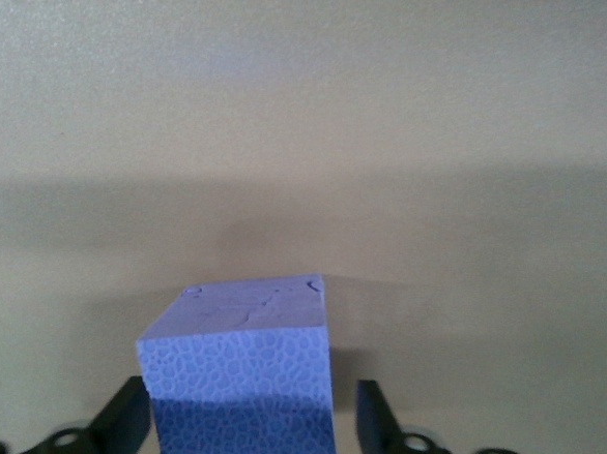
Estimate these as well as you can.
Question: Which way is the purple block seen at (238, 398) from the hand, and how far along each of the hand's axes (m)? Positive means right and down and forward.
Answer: -0.002, -0.021, -0.040

